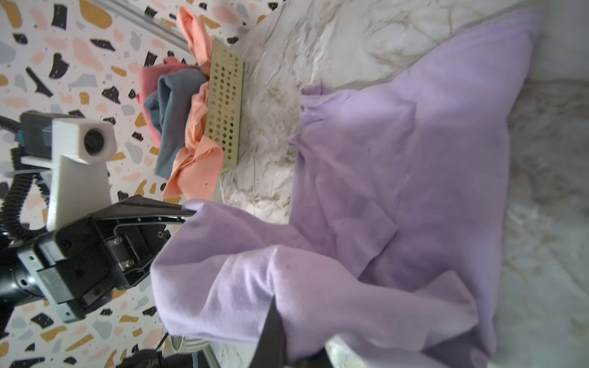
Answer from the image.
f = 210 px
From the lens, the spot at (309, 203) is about 0.275m away.
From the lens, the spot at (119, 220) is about 0.165m away.
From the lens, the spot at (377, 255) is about 0.196m away.
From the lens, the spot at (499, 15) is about 0.165m away.
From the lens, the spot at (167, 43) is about 0.633m away.
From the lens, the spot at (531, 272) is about 0.136m away.
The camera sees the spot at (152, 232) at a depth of 0.189m.
